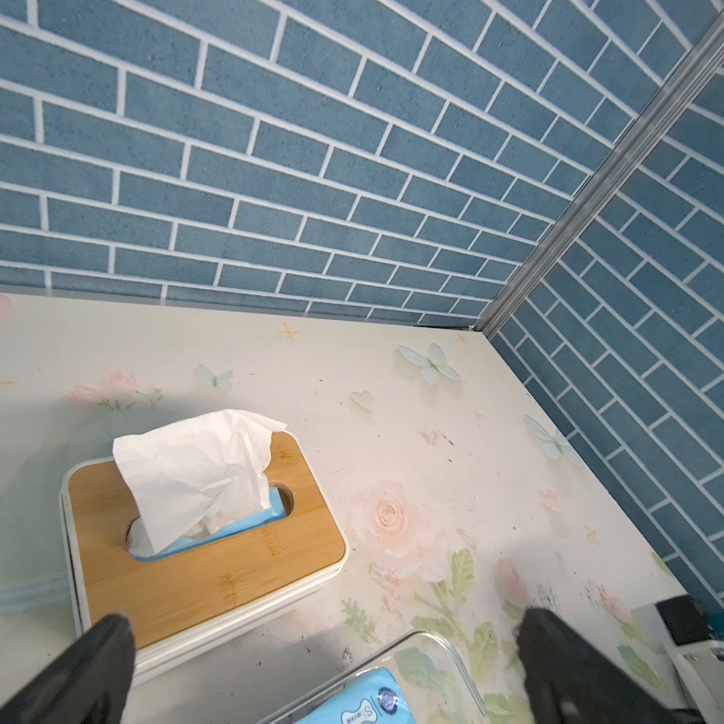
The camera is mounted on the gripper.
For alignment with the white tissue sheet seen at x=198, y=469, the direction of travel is left.
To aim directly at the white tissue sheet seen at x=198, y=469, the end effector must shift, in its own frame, down.
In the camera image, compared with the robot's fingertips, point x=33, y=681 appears lower.
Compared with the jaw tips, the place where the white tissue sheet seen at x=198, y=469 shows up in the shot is higher.
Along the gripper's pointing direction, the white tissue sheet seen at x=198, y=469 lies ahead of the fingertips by 11.9 cm.
